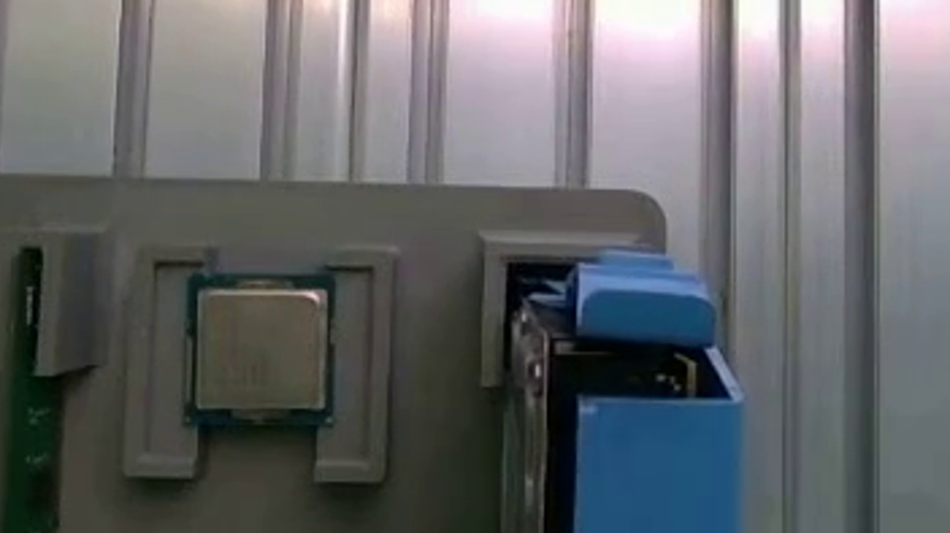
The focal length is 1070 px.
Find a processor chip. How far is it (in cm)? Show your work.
Pixel: (258, 326)
Edge pixels: (261, 277), (261, 423)
Size in the image = 423 − 277 = 146 px
True size ≈ 3.6 cm
Depth = focal length × true size / size in the image = 1070 × 3.6 / 146 = 26.4 cm
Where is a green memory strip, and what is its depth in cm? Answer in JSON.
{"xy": [36, 399], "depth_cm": 25.8}
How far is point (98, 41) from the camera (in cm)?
28.9
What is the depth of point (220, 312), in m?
0.265
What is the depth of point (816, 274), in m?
0.292
